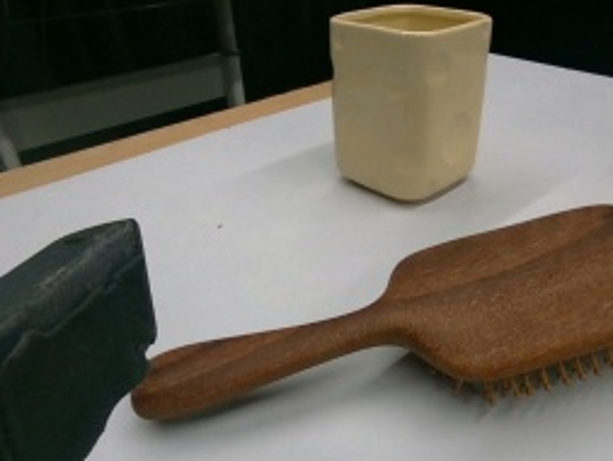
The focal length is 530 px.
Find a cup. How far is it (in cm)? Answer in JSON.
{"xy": [408, 47], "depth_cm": 29.4}
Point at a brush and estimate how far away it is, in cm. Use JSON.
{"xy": [522, 304], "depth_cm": 20.4}
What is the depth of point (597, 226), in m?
0.238
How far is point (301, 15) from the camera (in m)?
1.824
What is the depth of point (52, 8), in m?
1.404
